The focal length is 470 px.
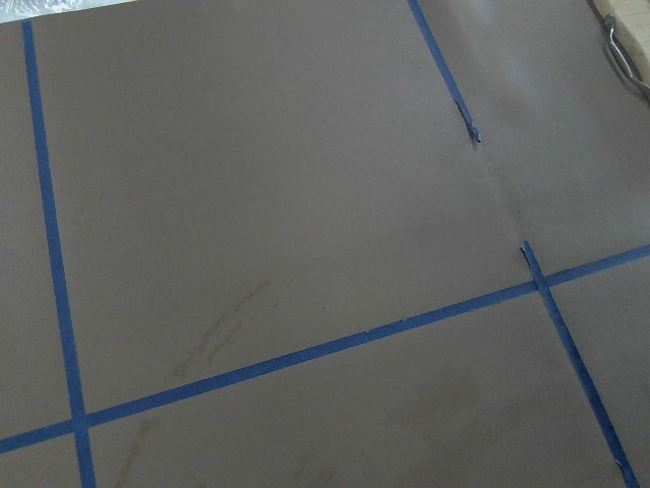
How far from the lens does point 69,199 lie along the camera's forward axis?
41.6cm

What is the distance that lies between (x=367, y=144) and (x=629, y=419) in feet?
1.086

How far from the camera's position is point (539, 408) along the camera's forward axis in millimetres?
392

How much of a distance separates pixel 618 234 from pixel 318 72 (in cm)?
33.2

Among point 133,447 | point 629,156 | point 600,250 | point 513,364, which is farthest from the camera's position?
point 629,156

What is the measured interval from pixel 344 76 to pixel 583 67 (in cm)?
26.4

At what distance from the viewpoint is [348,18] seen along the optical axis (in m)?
0.507

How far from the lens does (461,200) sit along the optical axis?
0.448m

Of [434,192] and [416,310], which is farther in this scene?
[434,192]

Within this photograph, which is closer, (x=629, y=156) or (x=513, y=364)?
(x=513, y=364)

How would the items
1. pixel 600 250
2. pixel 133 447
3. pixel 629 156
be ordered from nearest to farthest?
pixel 133 447
pixel 600 250
pixel 629 156

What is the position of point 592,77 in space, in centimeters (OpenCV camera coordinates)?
(28.9, -18.3, 51.0)

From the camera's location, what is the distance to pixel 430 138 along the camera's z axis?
1.532 feet

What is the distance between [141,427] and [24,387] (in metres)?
0.096

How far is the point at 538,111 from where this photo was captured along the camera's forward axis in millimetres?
489

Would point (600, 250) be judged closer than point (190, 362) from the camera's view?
No

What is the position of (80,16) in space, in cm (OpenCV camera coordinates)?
(-24.9, -23.4, 47.9)

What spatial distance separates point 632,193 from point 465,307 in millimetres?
216

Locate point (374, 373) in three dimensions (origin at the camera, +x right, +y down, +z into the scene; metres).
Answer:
(0.040, 0.105, 0.389)

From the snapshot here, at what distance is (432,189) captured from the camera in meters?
0.449

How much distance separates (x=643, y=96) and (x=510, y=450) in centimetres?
40.1

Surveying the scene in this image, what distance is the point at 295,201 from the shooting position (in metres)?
0.433

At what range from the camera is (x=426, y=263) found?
42.4 centimetres
